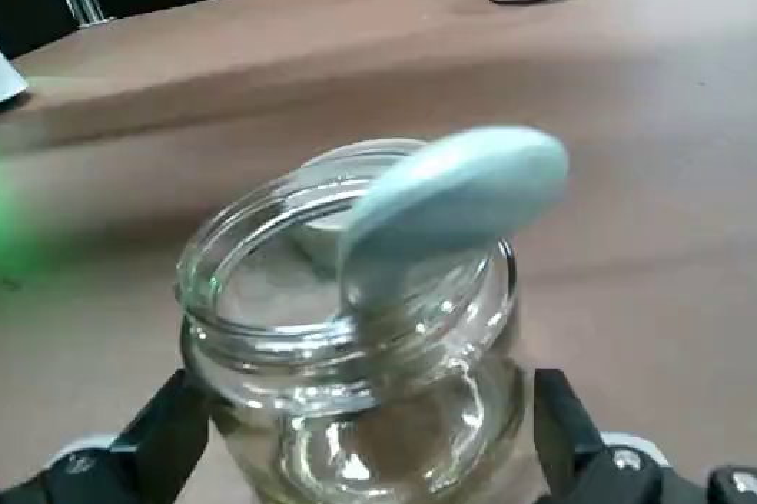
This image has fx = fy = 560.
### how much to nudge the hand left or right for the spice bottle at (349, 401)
Left: 0.4 centimetres

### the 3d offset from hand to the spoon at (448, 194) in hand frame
Right: 1.8 centimetres, up: 5.5 centimetres and back: 2.6 centimetres

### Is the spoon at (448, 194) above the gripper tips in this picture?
Yes

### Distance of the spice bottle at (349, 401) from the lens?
Roughly 12.1 centimetres

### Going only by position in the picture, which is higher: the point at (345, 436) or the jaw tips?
The jaw tips

